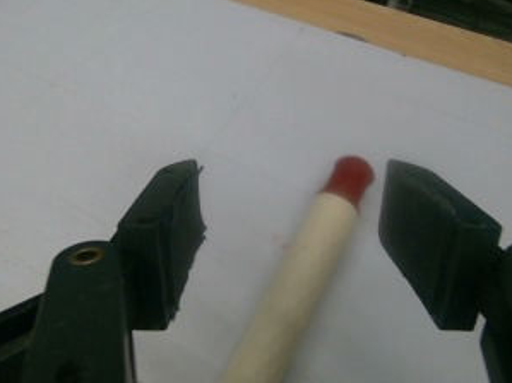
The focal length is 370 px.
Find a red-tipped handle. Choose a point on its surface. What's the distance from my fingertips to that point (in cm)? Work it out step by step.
Where the fingertips would meet: pixel (290, 199), depth ≈ 11.2 cm
Red-tipped handle: pixel (351, 178), depth ≈ 18.2 cm
Forward = object depth − fingertip depth = 18.2 − 11.2 = 7.0 cm
Right of the fingertips ≈ 3.5 cm
Down from the fingertips ≈ -0.6 cm
Total distance = √(forward² + right² + down²) = √(7.0² + 3.5² + (-0.6)²) = 7.8 cm
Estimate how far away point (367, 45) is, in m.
0.29
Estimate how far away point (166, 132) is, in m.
0.23
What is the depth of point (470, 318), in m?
0.08
